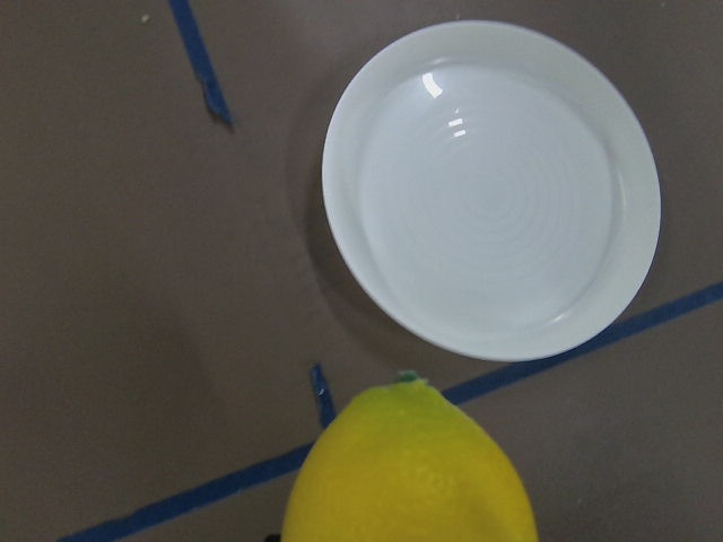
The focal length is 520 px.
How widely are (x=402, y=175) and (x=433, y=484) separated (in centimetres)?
18.6

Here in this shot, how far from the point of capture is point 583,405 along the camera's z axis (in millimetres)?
291

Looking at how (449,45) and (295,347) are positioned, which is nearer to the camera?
(295,347)

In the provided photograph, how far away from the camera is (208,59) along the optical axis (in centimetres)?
27.4

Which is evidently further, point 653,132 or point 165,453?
point 653,132

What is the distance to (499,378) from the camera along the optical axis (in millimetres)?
285

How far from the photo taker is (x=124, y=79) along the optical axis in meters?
0.266

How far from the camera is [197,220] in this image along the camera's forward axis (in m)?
0.263

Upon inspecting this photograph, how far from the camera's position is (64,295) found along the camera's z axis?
0.814 feet

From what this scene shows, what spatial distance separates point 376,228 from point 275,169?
61 mm

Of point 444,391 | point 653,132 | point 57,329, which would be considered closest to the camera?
point 57,329

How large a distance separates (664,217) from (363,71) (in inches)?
7.86

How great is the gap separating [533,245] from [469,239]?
37mm

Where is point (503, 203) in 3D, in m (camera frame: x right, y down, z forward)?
(0.078, -0.038, 0.290)

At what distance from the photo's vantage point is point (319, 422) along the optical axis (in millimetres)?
262

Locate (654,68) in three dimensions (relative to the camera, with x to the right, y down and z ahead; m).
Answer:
(0.182, -0.127, 0.324)

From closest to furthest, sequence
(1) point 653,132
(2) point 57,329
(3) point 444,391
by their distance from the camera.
(2) point 57,329 → (3) point 444,391 → (1) point 653,132

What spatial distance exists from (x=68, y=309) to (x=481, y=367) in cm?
20.9

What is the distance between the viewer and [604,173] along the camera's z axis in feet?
0.982

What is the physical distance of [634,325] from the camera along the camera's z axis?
11.93 inches

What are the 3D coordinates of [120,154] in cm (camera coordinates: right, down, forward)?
(-12.0, -5.9, 26.1)

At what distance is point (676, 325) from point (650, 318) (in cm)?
1.8
